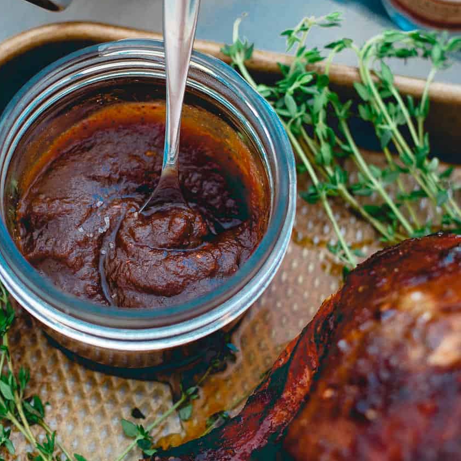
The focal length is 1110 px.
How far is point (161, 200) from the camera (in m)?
0.334
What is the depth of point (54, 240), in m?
0.327
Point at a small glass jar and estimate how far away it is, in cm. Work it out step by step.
Position in the image: (68, 108)
Endpoints: (112, 42), (147, 364)
Span in the image = sqrt((147 - 112)^2 + (364 - 42)^2) = 324 px
True span ≈ 9.3 cm
Distance from the camera = focal length * true span / span in the image = 1110 * 9.3 / 324 = 31.9 cm
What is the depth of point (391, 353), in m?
0.279
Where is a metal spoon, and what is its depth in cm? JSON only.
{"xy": [180, 30], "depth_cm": 30.0}
